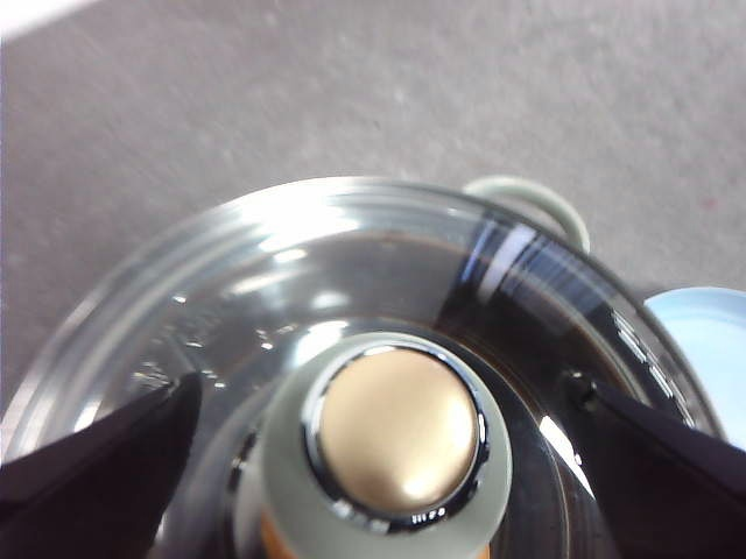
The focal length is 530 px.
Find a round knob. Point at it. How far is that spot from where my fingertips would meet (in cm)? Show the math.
Where the fingertips would meet: pixel (381, 386), depth ≈ 13.3 cm
Round knob: pixel (398, 427), depth ≈ 13.0 cm
Forward = object depth - fingertip depth = 13.0 - 13.3 = -0.3 cm
Right of the fingertips ≈ 0.4 cm
Down from the fingertips ≈ 1.0 cm
Total distance = sqrt(forward^2 + right^2 + down^2) = sqrt((-0.3)^2 + 0.4^2 + 1.0^2) = 1.1 cm
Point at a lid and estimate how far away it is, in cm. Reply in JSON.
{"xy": [296, 268], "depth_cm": 23.4}
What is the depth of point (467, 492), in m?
0.13
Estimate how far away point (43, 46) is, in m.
0.46
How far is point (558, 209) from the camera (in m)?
0.26
